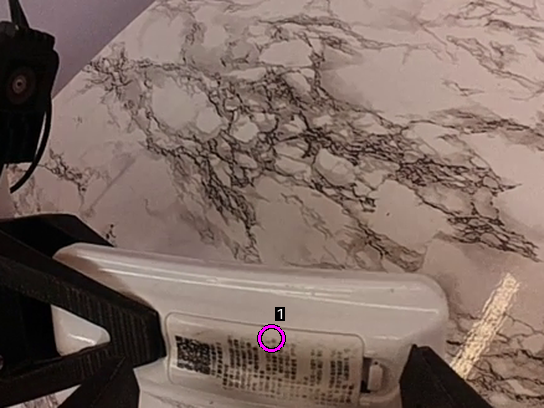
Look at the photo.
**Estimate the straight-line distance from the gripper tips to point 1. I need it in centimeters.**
1.3 cm

